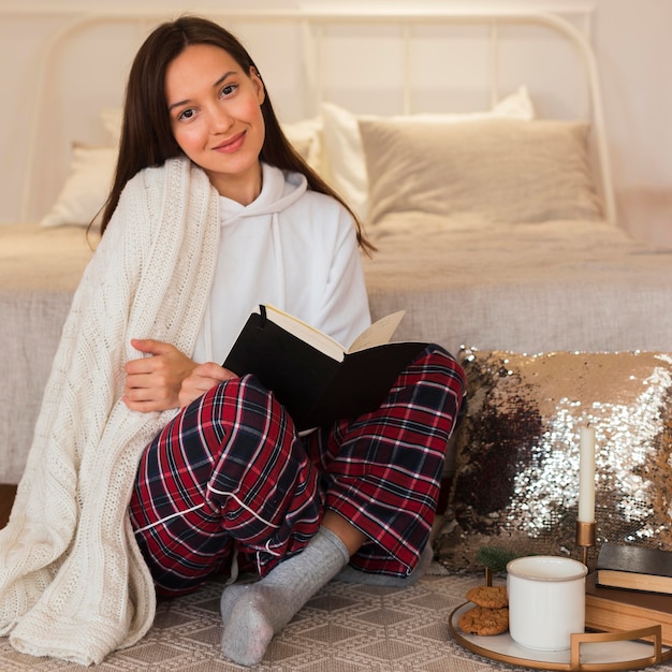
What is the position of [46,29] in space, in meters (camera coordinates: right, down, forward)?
(-0.92, -0.97, 3.30)

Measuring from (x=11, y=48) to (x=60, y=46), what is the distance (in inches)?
6.1

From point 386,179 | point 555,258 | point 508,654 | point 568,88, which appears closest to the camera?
point 508,654

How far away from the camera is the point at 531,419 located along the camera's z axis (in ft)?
5.40

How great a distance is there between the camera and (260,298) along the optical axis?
164 cm

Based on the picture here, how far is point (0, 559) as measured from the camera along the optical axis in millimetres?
1394

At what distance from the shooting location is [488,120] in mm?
2949

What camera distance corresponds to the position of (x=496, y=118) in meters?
2.97

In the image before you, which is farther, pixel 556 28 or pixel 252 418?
pixel 556 28

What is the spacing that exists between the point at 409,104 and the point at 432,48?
0.63 ft

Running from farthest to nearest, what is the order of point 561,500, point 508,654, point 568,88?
point 568,88
point 561,500
point 508,654

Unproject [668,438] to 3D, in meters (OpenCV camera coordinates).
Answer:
(0.51, 0.16, 1.60)

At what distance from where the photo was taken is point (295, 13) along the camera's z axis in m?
3.26

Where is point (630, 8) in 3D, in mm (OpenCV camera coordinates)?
(958, -1067, 3389)

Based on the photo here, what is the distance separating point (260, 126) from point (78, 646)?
0.82 m

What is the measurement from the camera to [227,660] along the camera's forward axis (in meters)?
1.33

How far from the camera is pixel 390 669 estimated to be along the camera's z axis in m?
1.30

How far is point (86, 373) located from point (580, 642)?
76 centimetres

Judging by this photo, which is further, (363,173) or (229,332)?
(363,173)

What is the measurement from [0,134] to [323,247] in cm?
203

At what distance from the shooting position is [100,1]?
3.29m

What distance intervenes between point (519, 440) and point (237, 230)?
1.82 ft

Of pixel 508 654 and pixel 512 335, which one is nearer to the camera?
pixel 508 654
